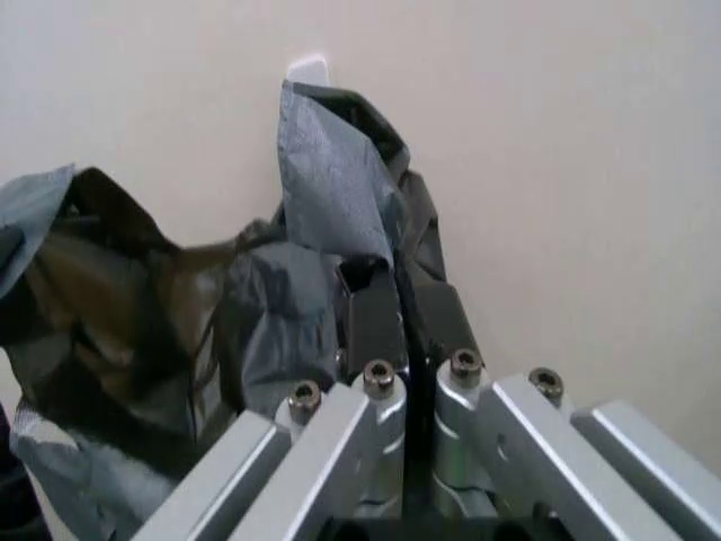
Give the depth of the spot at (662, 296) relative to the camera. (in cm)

42.6

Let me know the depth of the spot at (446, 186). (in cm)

44.3

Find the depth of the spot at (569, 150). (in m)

0.413

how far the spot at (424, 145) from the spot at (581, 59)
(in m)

0.180

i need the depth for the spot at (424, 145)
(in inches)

17.3

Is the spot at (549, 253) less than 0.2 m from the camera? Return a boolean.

false

